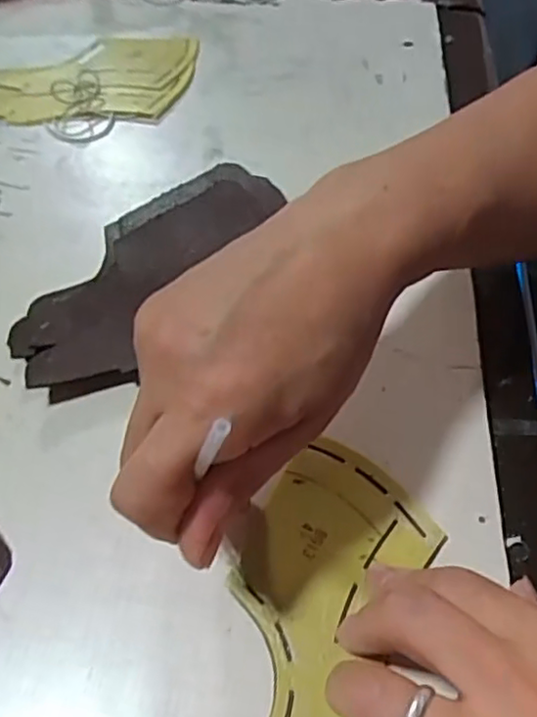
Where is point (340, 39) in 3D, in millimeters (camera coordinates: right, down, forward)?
(55, -235, 494)

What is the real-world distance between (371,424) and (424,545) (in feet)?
0.205

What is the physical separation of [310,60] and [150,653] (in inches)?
16.44

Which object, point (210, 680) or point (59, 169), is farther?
point (59, 169)

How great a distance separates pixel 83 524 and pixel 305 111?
1.006 feet

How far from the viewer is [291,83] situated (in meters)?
0.465

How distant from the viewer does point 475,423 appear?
28.7 cm

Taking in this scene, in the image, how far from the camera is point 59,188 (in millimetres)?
407

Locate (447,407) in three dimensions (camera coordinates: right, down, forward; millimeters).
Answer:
(84, 23, 296)

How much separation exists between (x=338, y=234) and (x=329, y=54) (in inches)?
12.69

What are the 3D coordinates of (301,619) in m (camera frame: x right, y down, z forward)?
(0.013, 0.100, 0.238)

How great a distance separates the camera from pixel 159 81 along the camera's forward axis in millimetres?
469

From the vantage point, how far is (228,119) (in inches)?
17.47

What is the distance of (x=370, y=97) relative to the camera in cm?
45.1

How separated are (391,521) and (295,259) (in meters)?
0.119

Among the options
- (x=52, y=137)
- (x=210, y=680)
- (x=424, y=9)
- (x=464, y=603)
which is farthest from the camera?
(x=424, y=9)

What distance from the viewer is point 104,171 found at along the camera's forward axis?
420 millimetres

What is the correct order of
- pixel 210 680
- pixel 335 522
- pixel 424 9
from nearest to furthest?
1. pixel 210 680
2. pixel 335 522
3. pixel 424 9

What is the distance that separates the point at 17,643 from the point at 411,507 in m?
0.164

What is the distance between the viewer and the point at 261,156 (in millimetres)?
418

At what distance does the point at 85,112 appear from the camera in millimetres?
451

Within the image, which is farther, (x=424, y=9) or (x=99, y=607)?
(x=424, y=9)

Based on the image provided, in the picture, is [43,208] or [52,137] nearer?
[43,208]
